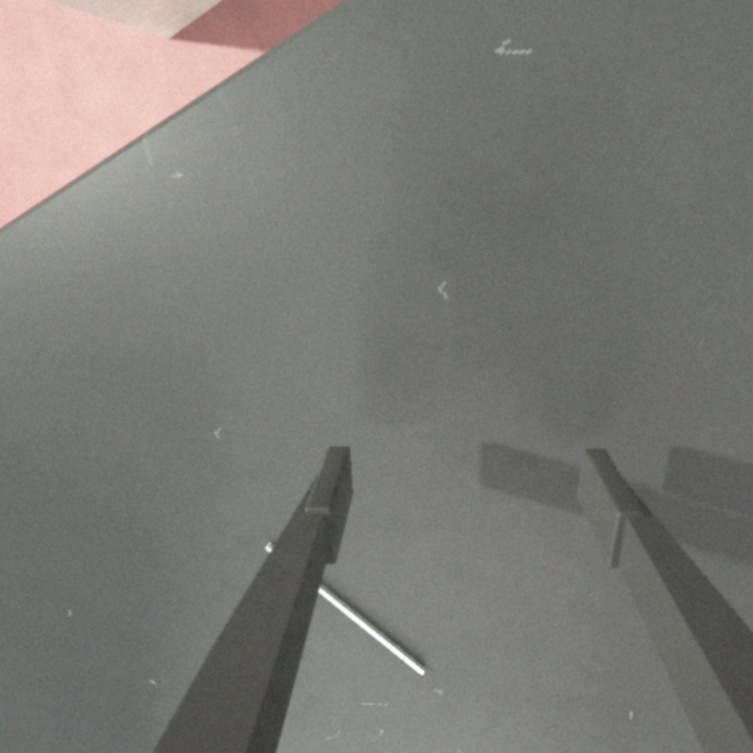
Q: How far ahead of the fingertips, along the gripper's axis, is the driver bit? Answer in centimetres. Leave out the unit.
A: 2.7
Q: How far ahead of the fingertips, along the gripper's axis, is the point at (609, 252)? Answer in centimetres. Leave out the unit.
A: 1.5
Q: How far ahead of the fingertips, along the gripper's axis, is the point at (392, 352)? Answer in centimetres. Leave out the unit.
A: 2.3
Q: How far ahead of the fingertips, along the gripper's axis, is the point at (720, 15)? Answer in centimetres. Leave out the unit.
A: 1.1
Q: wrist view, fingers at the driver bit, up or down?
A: down
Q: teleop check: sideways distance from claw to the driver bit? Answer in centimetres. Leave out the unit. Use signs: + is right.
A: -3.4
